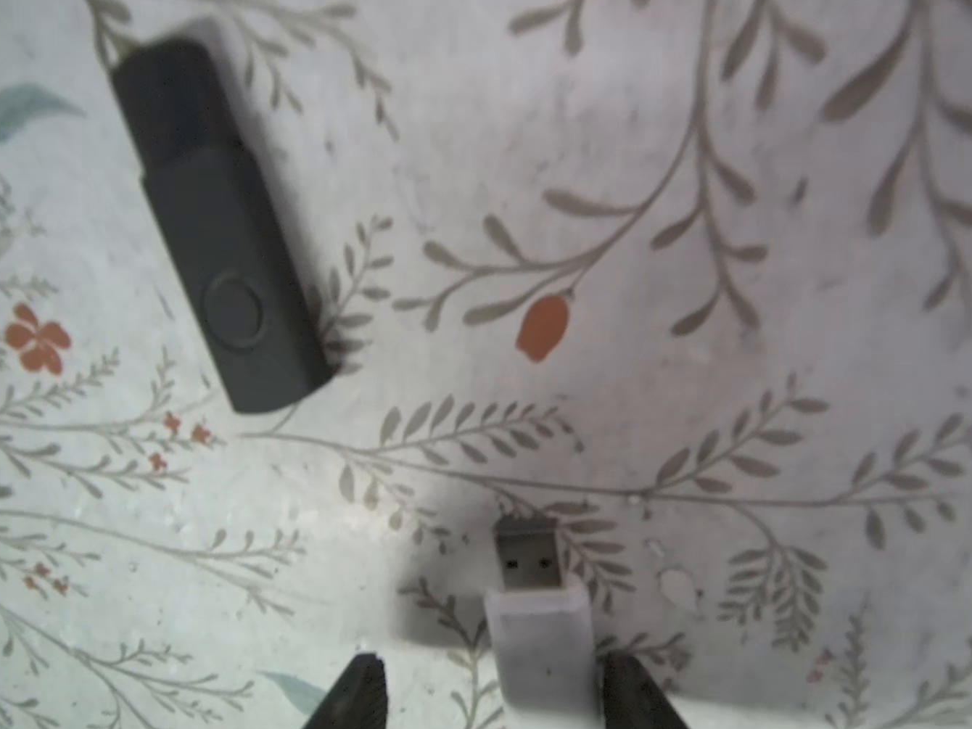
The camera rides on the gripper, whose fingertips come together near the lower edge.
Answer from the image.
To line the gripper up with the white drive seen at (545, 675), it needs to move 10 millimetres right.
